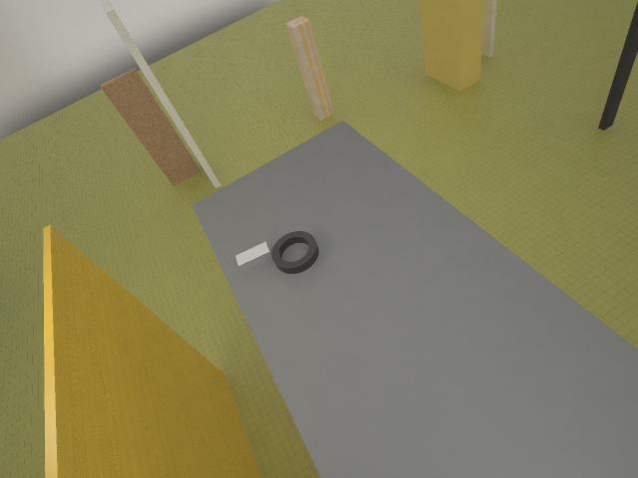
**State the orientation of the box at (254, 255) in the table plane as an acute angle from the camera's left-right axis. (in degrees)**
21

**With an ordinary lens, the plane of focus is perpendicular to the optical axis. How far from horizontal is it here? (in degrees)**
42

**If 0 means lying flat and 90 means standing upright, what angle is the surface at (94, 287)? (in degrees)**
90

